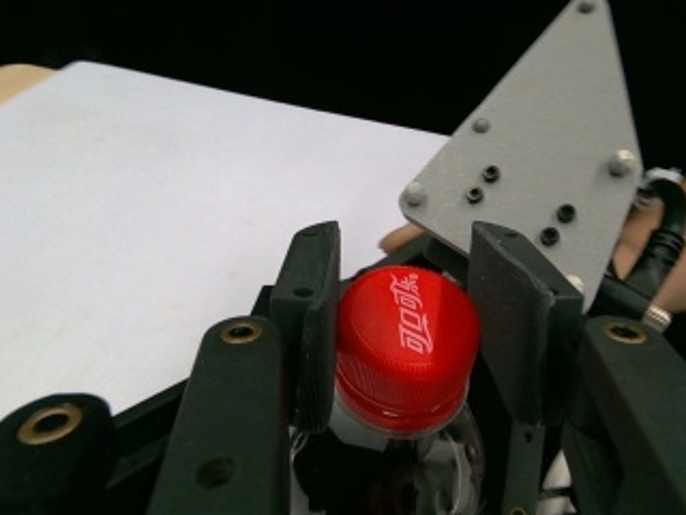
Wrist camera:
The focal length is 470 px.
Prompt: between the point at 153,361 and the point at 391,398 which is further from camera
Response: point at 153,361

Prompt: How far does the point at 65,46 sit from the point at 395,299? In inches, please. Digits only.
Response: 54.4

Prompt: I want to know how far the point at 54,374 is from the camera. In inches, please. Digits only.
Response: 11.9

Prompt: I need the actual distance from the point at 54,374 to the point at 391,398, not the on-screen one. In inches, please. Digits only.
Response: 11.4

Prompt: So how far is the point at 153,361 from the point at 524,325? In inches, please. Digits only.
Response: 11.2

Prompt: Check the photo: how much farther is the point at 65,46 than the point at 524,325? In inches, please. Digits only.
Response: 43.1

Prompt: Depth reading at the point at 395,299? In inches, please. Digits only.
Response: 3.8

